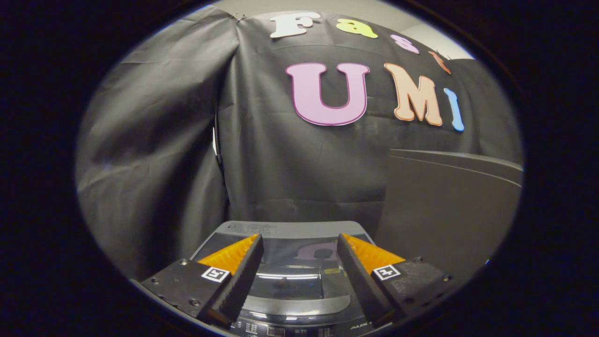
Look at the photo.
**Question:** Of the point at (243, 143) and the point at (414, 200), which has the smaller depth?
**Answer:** The point at (414, 200) is nearer.

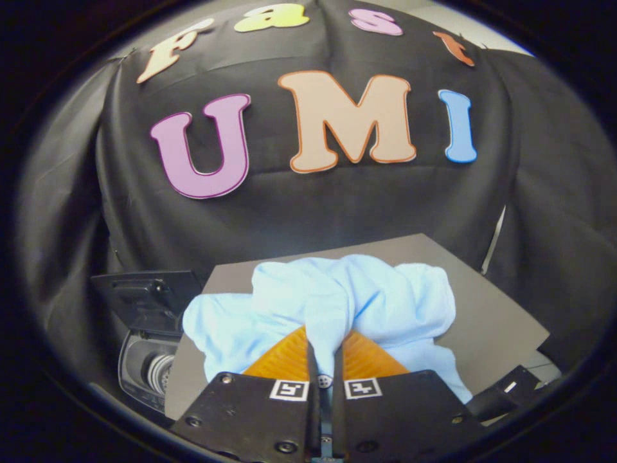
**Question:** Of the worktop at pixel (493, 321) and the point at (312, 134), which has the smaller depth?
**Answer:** The worktop at pixel (493, 321) is nearer.

